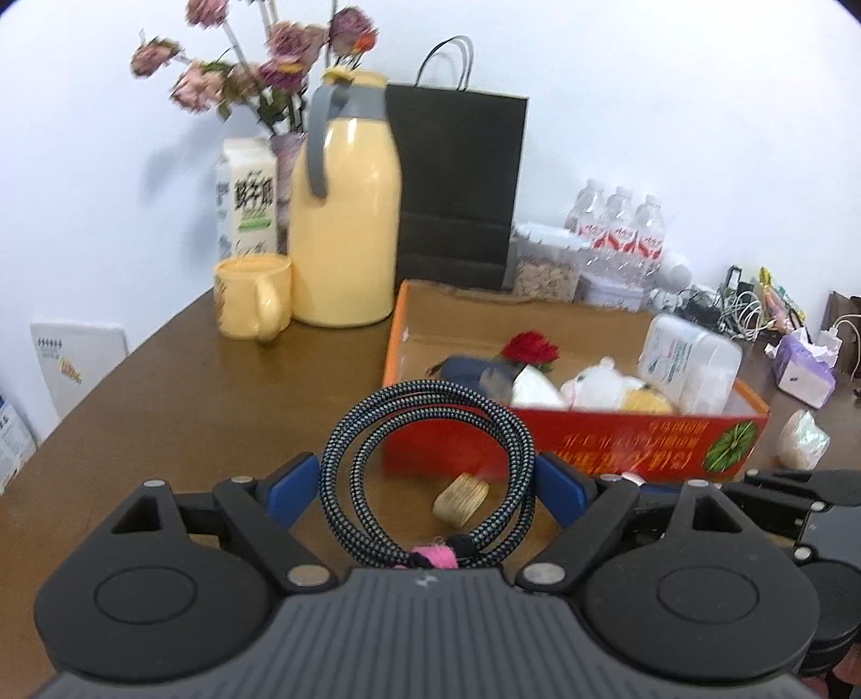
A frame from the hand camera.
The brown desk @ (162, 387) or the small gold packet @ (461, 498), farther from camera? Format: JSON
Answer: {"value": "brown desk"}
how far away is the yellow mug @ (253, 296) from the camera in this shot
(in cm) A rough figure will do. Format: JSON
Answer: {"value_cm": 40}
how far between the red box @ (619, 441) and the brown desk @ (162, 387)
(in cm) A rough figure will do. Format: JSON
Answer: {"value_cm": 39}
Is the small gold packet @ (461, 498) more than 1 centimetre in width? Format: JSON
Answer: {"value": true}
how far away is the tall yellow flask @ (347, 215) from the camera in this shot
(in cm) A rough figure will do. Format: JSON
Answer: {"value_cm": 42}
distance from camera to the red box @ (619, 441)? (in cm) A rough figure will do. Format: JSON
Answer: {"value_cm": 25}
